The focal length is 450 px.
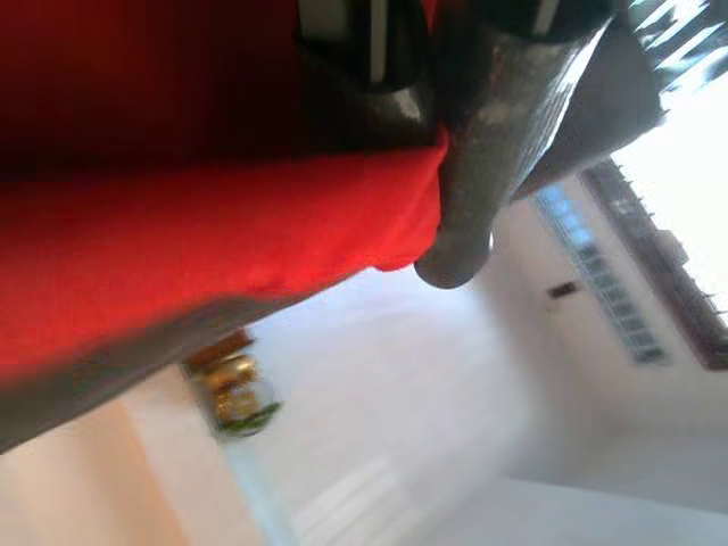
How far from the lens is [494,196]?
0.070m

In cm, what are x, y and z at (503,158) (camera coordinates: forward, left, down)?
(6.8, -2.1, -1.8)

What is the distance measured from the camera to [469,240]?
8.3 cm

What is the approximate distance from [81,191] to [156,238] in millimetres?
13

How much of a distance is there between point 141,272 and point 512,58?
56 millimetres

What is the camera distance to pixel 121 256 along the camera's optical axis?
0.182ft

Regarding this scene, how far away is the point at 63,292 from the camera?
7.0cm

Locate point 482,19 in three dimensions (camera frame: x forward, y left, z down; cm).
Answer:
(5.3, -1.4, -3.1)

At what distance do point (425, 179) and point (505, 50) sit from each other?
0.020m

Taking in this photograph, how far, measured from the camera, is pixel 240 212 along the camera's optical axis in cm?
6.2

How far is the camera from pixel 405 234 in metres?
0.070

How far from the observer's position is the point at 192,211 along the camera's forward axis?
2.39 inches

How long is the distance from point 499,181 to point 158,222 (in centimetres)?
5.0

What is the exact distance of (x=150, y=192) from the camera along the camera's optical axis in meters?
0.061

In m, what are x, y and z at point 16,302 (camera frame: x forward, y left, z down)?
(0.062, 0.049, 0.003)

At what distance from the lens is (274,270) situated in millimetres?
65

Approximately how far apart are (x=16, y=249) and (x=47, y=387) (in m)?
0.051
